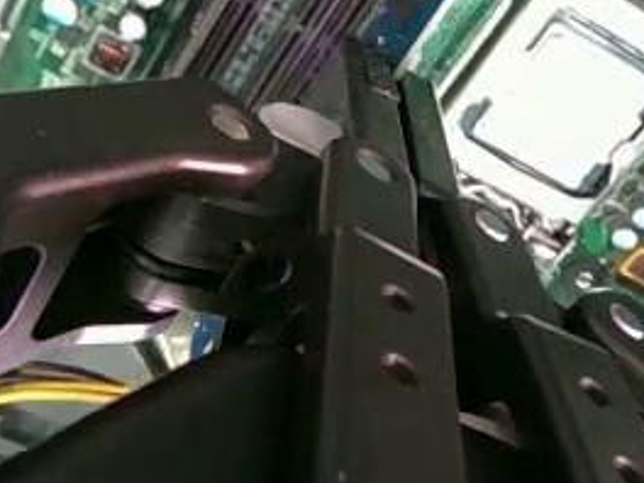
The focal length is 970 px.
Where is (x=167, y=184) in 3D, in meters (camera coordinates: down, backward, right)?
(-0.006, -0.106, -0.017)

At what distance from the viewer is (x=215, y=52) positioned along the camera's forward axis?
0.21 metres

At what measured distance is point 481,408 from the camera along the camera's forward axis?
0.10 metres

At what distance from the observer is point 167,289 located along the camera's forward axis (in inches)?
4.45

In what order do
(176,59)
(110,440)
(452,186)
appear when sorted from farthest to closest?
(176,59)
(452,186)
(110,440)

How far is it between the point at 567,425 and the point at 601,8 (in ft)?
0.46

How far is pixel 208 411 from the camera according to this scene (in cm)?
8.1

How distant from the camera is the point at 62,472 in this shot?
2.77 inches

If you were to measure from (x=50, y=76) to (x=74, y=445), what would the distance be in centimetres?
16.8

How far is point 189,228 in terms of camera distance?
111mm

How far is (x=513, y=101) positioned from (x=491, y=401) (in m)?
0.13

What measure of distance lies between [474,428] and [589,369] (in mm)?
14

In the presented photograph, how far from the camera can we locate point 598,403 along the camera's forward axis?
3.88 inches

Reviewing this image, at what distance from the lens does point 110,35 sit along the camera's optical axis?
0.695 ft

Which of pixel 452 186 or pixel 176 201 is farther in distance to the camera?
pixel 452 186

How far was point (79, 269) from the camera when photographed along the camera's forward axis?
11.2 cm

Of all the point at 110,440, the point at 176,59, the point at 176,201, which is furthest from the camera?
the point at 176,59

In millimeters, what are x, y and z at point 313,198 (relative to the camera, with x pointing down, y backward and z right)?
(-5, -117, -1)

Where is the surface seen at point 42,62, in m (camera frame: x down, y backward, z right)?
(-0.042, -0.223, -0.066)

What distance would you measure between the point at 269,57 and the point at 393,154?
8.6 centimetres

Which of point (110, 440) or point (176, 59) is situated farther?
point (176, 59)

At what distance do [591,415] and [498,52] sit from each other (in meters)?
0.14
